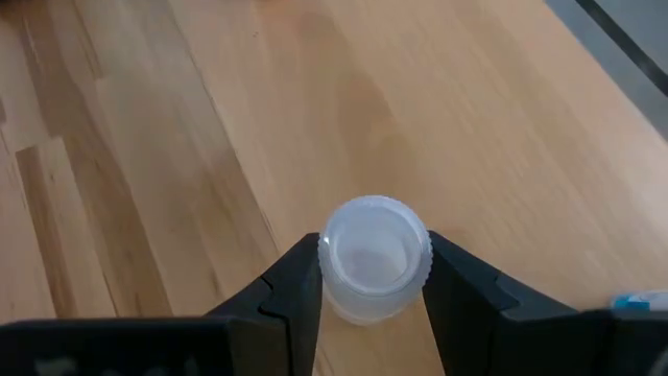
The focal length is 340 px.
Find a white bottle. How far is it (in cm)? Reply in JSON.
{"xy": [374, 256], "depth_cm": 9.4}
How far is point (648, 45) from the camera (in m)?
1.409
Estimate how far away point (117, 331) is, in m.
0.035
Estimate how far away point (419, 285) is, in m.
0.091
